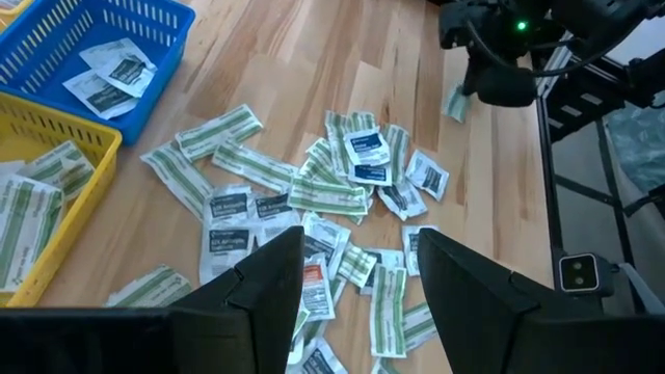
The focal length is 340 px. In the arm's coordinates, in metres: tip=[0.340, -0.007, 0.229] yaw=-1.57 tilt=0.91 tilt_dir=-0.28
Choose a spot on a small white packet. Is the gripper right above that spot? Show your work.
Small white packet: at (400, 196)
Where the gripper would land: (262, 330)
Gap right in the image ~ 0.142 m
Gap up in the image ~ 0.149 m
Image right, in the arm's axes = (cos(yaw), sin(yaw)) = (cos(-1.57), sin(-1.57)) = (0.001, -1.000)
Image up, in the arm's axes = (-sin(yaw), cos(yaw)) = (1.000, 0.001)
Move = gap right * image right + gap up * image up = 0.142 * (0.001, -1.000) + 0.149 * (1.000, 0.001) = (0.149, -0.142) m
Target = tip + move = (0.340, -0.007) + (0.149, -0.142) = (0.489, -0.149) m
Length of the move = sqrt(0.149**2 + (-0.142)**2) = 0.206 m
Lined up (within 0.02 m)? 0.206 >= 0.02, so no
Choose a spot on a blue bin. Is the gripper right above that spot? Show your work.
Blue bin: at (63, 26)
Where the gripper would land: (262, 330)
Gap right in the image ~ -0.219 m
Gap up in the image ~ 0.250 m
Image right, in the arm's axes = (cos(yaw), sin(yaw)) = (cos(-1.57), sin(-1.57)) = (0.001, -1.000)
Image up, in the arm's axes = (-sin(yaw), cos(yaw)) = (1.000, 0.001)
Move = gap right * image right + gap up * image up = -0.219 * (0.001, -1.000) + 0.250 * (1.000, 0.001) = (0.250, 0.219) m
Target = tip + move = (0.340, -0.007) + (0.250, 0.219) = (0.590, 0.212) m
Length of the move = sqrt(0.250**2 + 0.219**2) = 0.332 m
Lined up (within 0.02 m)? 0.332 >= 0.02, so no
